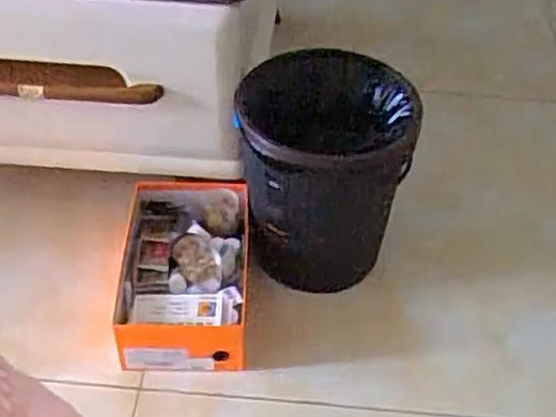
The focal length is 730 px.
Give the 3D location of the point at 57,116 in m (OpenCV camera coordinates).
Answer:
(-0.340, -0.142, 1.135)

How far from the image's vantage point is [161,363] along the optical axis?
1.049 m

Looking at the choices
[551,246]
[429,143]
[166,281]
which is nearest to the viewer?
[166,281]

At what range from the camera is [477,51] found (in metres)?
1.602

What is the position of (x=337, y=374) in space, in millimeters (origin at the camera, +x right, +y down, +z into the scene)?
(86, 241, 1059)

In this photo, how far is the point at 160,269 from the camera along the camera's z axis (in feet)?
3.615

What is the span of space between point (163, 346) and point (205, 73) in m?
0.391

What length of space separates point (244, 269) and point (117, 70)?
0.359 m

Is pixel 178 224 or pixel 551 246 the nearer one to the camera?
pixel 178 224

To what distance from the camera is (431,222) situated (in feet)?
4.549

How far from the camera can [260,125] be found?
103.3 cm

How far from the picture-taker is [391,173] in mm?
1035

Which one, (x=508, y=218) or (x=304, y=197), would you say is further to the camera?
(x=508, y=218)

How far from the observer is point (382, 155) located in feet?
3.295

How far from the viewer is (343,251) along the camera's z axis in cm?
111.4

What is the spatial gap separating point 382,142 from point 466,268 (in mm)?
384

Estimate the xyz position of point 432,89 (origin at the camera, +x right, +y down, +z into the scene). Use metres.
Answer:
(0.333, -0.257, 1.571)

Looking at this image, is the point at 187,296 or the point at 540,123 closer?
the point at 187,296

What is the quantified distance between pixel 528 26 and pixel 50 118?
1.047 meters

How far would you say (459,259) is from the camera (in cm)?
130.8

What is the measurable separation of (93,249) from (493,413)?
2.172 ft

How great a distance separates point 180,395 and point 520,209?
0.746 m

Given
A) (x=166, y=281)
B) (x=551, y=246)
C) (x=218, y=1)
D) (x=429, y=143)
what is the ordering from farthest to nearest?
(x=429, y=143)
(x=551, y=246)
(x=166, y=281)
(x=218, y=1)
